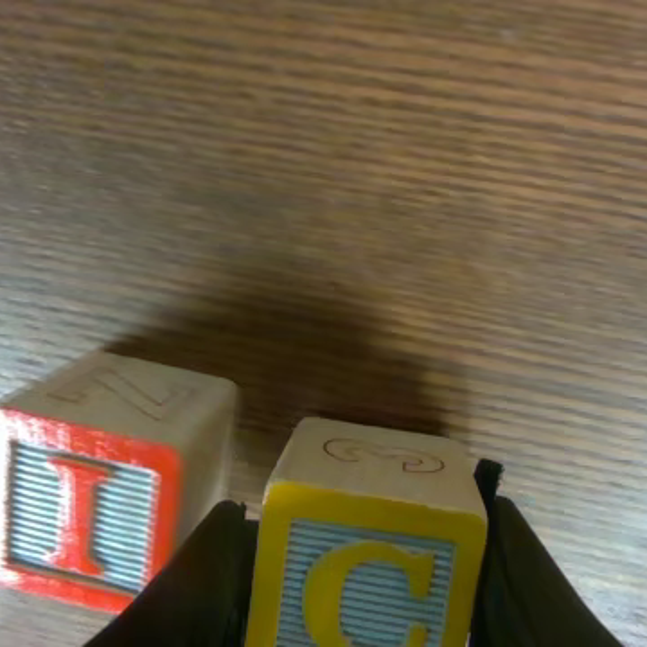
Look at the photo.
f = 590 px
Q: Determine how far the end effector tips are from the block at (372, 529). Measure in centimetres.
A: about 2.3 cm
